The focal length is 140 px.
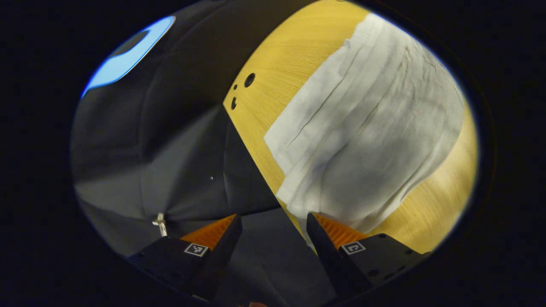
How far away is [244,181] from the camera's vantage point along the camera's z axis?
46.5 cm

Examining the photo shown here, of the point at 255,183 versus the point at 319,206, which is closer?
the point at 319,206

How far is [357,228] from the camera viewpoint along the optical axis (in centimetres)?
10.8

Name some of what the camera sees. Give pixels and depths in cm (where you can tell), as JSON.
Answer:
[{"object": "white trousers", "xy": [362, 128]}, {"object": "counter", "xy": [273, 64], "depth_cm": 24.8}]

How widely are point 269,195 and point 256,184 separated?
64 mm

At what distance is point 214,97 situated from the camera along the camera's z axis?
1.323 feet

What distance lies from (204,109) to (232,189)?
0.337 m

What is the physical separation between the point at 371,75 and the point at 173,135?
1.712ft

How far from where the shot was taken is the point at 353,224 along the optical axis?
112mm

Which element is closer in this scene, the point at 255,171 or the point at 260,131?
the point at 260,131

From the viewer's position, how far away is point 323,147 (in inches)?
5.66

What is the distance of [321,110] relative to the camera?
0.152 meters

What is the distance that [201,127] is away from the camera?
41.7 centimetres

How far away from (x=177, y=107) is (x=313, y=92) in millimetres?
402

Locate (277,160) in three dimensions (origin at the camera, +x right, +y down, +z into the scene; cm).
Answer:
(0.7, 0.7, 20.5)

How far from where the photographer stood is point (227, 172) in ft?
1.514

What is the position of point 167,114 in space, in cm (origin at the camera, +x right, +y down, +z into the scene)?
(-33.3, -14.8, 31.7)

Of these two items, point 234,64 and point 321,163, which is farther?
point 234,64
